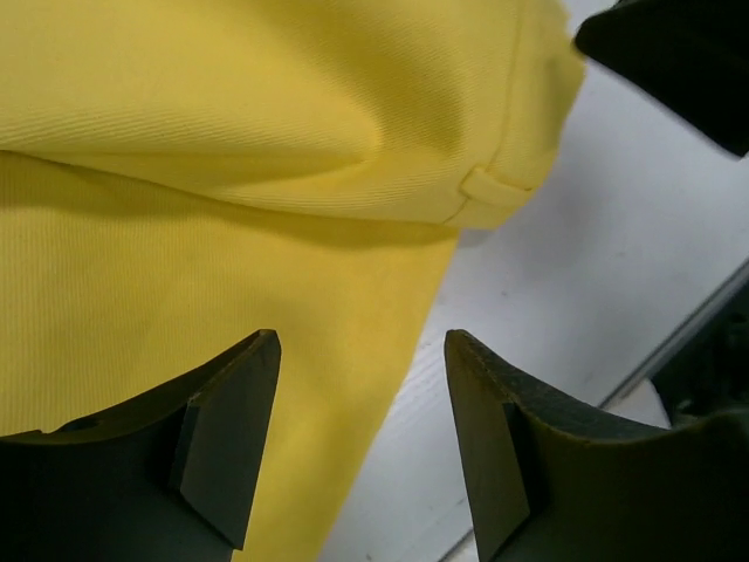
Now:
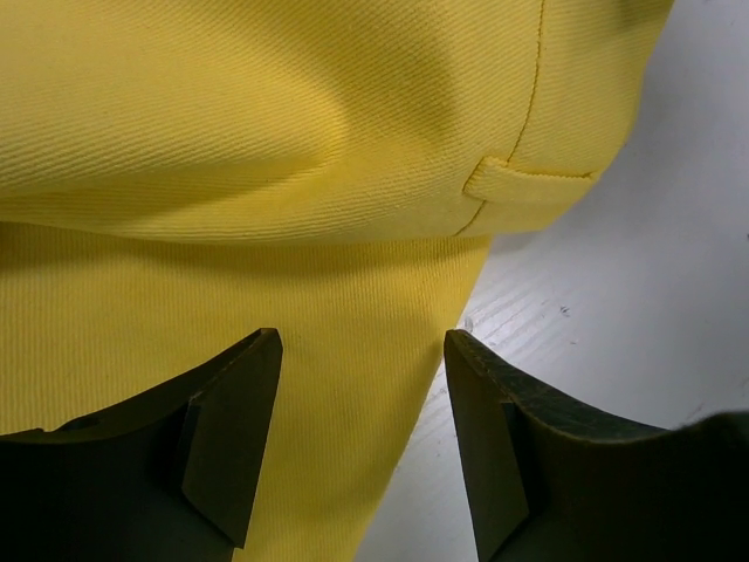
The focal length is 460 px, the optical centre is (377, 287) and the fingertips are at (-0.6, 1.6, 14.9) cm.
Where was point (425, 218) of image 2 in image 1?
[429, 205]
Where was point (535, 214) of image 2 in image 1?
[494, 214]
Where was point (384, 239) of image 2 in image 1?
[395, 219]
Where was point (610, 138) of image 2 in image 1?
[543, 167]
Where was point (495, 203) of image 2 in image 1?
[474, 199]
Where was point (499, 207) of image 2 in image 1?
[475, 203]
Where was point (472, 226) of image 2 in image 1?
[456, 216]
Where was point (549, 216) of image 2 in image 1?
[502, 216]
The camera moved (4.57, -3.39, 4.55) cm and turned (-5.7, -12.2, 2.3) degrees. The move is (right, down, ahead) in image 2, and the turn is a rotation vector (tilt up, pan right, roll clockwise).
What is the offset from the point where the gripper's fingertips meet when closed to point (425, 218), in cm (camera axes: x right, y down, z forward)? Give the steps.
Match in image 1: (429, 205)
Lens distortion: small
With the camera's turn undone = (429, 205) rotated by (5.7, 12.2, -2.3) degrees = (530, 147)
Shift in x = 530 - 425 = 105 px
Pixels from centre = 530 - 377 = 153 px
Depth = (focal length * move right - pixels from centre * move ahead) / shift = (460 * 4.57 - 153 * 4.55) / 105 = (2102.2 - 696.15) / 105 = 1406.05 / 105 = 13.4 cm
Right of the camera = (x - centre x) * depth / focal length = (425 - 377) * 13.4 / 460 = 1.4 cm
Down from the camera = (y - centre y) * depth / focal length = (218 - 287) * 13.4 / 460 = -2.0 cm
From the fingertips = (right, down, depth) - fingertips = (1.4, -2.0, 13.4) - (-0.6, 1.6, 14.9) = (2.0, -3.6, -1.5) cm
If I closed now, would that point be between the fingertips? no
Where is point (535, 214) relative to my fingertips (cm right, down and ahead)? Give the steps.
Match in image 1: (494, 214)
Lens distortion: small
With the camera's turn undone = (494, 214) rotated by (5.7, 12.2, -2.3) degrees = (606, 151)
Shift in x = 606 - 535 = 71 px
Pixels from centre = 606 - 377 = 229 px
Depth = (focal length * move right - pixels from centre * move ahead) / shift = (460 * 4.57 - 229 * 4.55) / 71 = (2102.2 - 1041.95) / 71 = 1060.25 / 71 = 14.9 cm
Right of the camera = (x - centre x) * depth / focal length = (535 - 377) * 14.9 / 460 = 5.1 cm
Down from the camera = (y - centre y) * depth / focal length = (214 - 287) * 14.9 / 460 = -2.4 cm
From the fingertips = (right, down, depth) - fingertips = (5.1, -2.4, 14.9) - (-0.6, 1.6, 14.9) = (5.7, -4.0, 0.0) cm
If I closed now, would that point be between the fingertips? no
